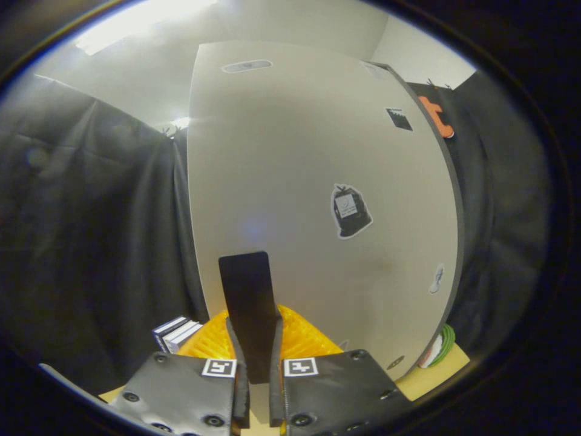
### Find the real distance, not the image one, between the surface at (129, 311) and the surface at (128, 320). Report lengths in centimetres. A rough figure will do. Write numbers in words.
five centimetres

### Can you tell if the surface at (383, 232) is more than 7 centimetres away from the camera? Answer yes or no.
yes

### How much extra depth does the surface at (178, 258) have over the surface at (129, 311)? Report lengths in centimetres. A rough figure will do. Write numbers in words.
twenty-eight centimetres

### What's the distance to the surface at (128, 320) from the camera position? Report lengths in centimetres. A rough figure will do. Write numbers in words.
fifty-three centimetres

### Tell me how far it is between the surface at (132, 258) and the surface at (128, 248). Report lengths in centimetres. A rough figure will do. Write numbers in words.
six centimetres

### I want to know how far the surface at (132, 258) is from the camera. Report lengths in centimetres. A rough figure will do. Write numbers in words.
sixty-five centimetres

### Depth reading at the surface at (128, 248)? Report lengths in centimetres. A rough figure will do. Write numbers in words.
sixty-four centimetres

### Let me know the depth of the surface at (140, 308). Report lengths in centimetres. A rough figure will do. Write numbers in words.
sixty centimetres

